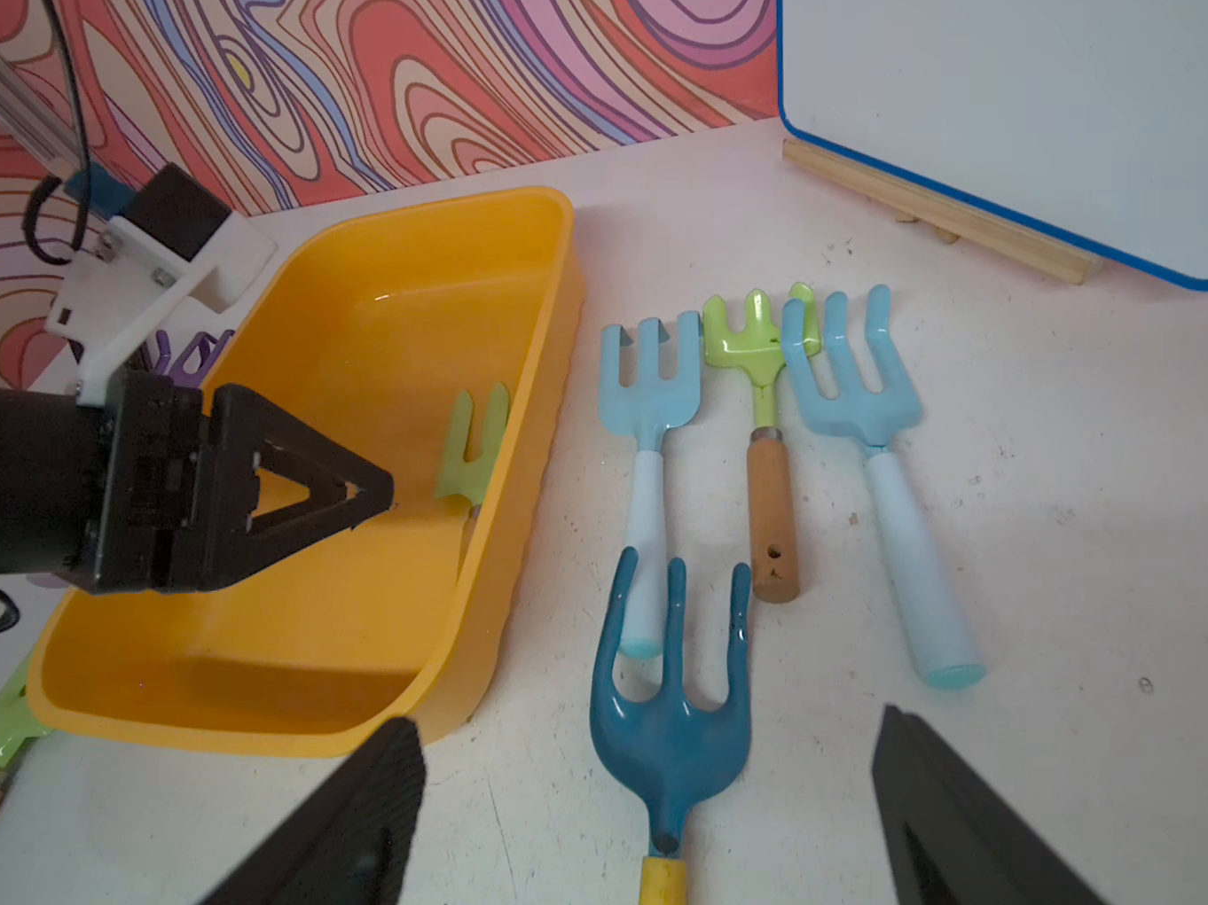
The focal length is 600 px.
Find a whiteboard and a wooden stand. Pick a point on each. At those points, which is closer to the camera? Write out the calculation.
Whiteboard: pixel (1108, 57), depth ≈ 26.7 cm
Wooden stand: pixel (919, 204), depth ≈ 37.4 cm
Compare the depths: 26.7 < 37.4
Closer: whiteboard
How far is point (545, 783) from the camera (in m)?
0.275
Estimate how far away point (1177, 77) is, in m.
0.251
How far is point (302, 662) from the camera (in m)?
0.340
